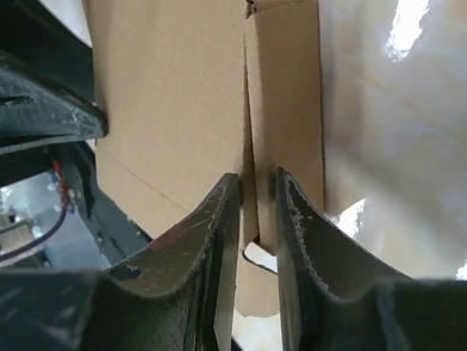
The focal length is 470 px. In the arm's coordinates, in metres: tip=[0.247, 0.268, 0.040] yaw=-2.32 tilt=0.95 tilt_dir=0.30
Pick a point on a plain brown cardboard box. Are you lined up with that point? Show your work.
Plain brown cardboard box: pixel (182, 55)
Going straight down, the gripper lands at: (257, 182)
Gap right in the image ≈ -0.041 m
Gap up in the image ≈ 0.032 m
Image right, in the arm's axes = (cos(yaw), sin(yaw)) = (cos(-2.32), sin(-2.32)) = (-0.681, -0.732)
Image up, in the arm's axes = (-sin(yaw), cos(yaw)) = (0.732, -0.681)
Move = gap right × image right + gap up × image up = -0.041 × (-0.681, -0.732) + 0.032 × (0.732, -0.681) = (0.051, 0.008) m
Target = tip + move = (0.247, 0.268) + (0.051, 0.008) = (0.298, 0.276) m
Distance to move = √(0.051² + 0.008²) = 0.052 m
Lined up (within 0.02 m)? 0.052 ≥ 0.02, so no
